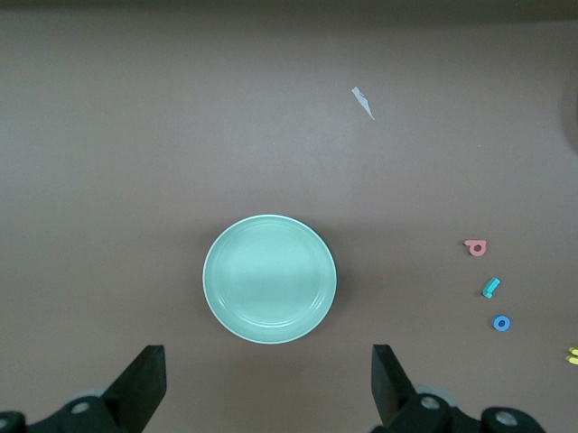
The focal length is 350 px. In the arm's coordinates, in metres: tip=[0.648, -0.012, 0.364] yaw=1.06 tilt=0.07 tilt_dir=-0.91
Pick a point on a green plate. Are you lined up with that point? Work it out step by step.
Green plate: at (269, 277)
Spot straight below the gripper: (291, 226)
Offset right in the image ≈ -0.035 m
Offset up in the image ≈ -0.080 m
Image right, in the arm's axes = (cos(yaw), sin(yaw)) = (cos(1.06), sin(1.06)) = (0.489, 0.872)
Image up, in the arm's axes = (-sin(yaw), cos(yaw)) = (-0.872, 0.489)
Move = offset right × image right + offset up × image up = -0.035 × (0.489, 0.872) + (-0.080) × (-0.872, 0.489) = (0.053, -0.070) m
Goal = tip + move = (0.648, -0.012) + (0.053, -0.070) = (0.701, -0.082) m
Length of the move = √(0.053² + (-0.070)²) = 0.088 m
Lined up (within 0.02 m)? 0.088 ≥ 0.02, so no
